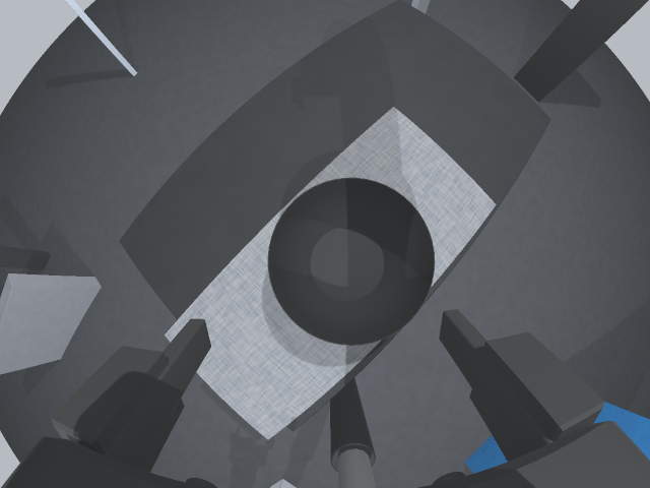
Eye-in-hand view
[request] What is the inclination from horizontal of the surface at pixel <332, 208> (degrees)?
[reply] 57
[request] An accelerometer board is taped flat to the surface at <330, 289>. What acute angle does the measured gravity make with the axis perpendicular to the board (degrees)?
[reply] 1
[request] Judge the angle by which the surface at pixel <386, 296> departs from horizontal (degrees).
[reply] 52
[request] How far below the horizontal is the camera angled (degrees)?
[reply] 84
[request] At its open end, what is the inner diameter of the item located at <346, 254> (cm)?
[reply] 23.6
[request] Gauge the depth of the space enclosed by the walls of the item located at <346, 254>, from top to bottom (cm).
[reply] 11.5
